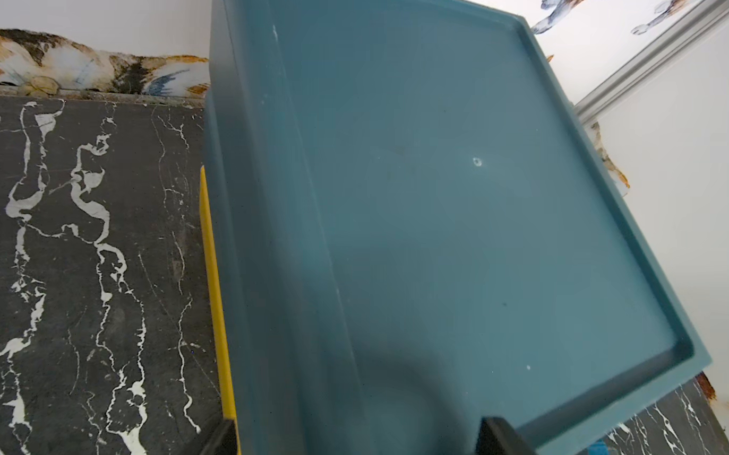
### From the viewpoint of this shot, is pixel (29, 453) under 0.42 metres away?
Yes.

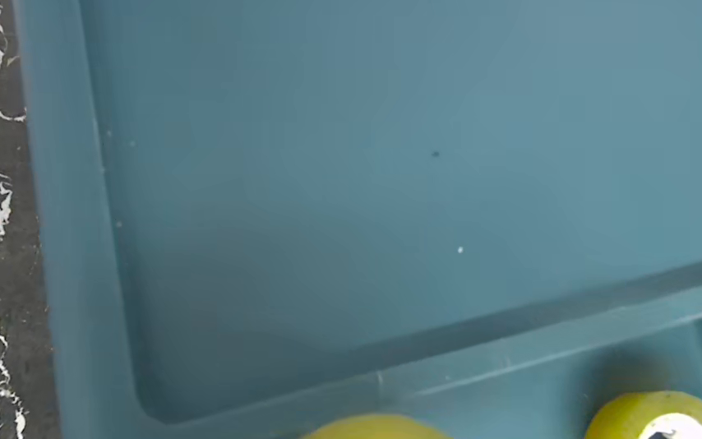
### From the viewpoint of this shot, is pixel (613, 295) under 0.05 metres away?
No.

